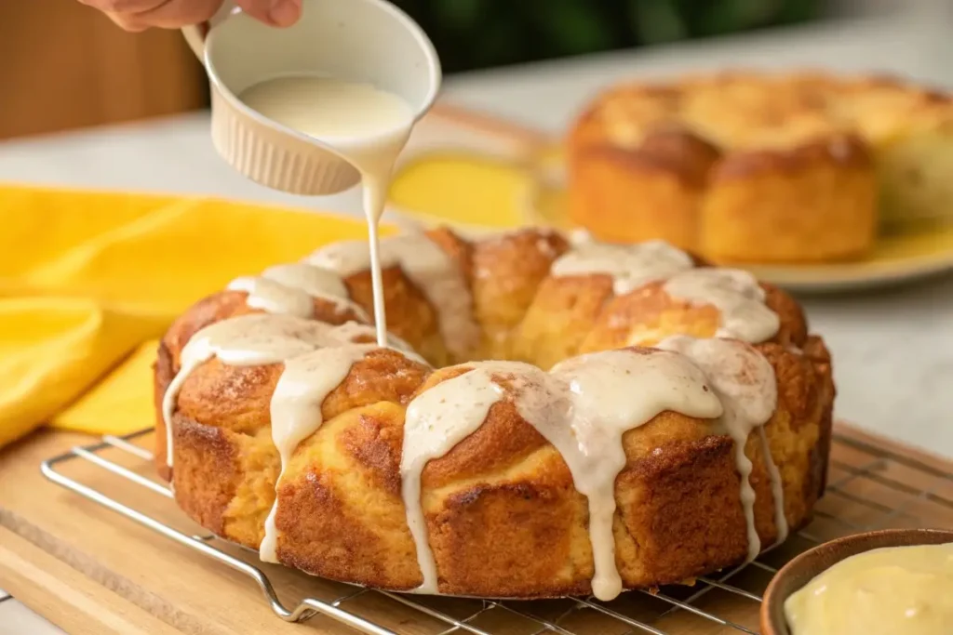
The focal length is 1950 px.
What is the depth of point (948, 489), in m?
0.803
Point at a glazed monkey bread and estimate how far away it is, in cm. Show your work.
Pixel: (503, 443)
Edge pixels: (160, 414), (827, 419)
Size in pixels = √((827 − 160)² + (419 − 414)²) = 667 px
Actual size ≈ 24.5 cm
Depth = focal length × actual size ÷ size in pixels = 1950 × 24.5 ÷ 667 = 71.6 cm
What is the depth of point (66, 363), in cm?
88.4
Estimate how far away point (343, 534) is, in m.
0.698
